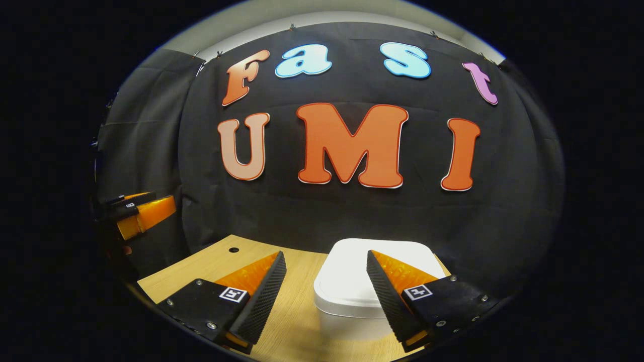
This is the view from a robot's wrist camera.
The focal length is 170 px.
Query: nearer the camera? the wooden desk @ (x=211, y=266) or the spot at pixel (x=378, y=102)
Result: The closer one is the spot at pixel (x=378, y=102).
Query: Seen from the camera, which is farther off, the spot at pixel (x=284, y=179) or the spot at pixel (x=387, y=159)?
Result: The spot at pixel (x=284, y=179) is the farther one.
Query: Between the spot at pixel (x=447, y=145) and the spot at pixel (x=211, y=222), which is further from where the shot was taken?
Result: The spot at pixel (x=211, y=222), by depth.
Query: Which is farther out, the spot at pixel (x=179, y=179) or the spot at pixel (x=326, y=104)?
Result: It would be the spot at pixel (x=179, y=179).
